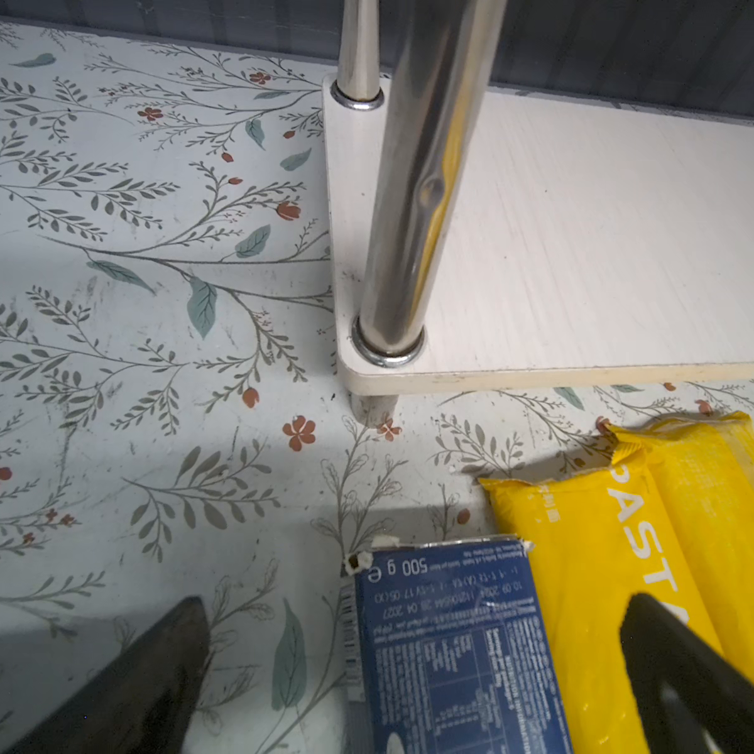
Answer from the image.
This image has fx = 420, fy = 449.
Input: To center the narrow dark-blue box at (450,663) on the gripper's axis, what sideways and vertical motion is required?
Output: Just 1.3 cm right and 6.4 cm down.
Input: If the hand keeps moving straight where it points, how far until the fingertips are level with the narrow dark-blue box at (450,663)?
Output: The narrow dark-blue box at (450,663) is 2.8 cm ahead.
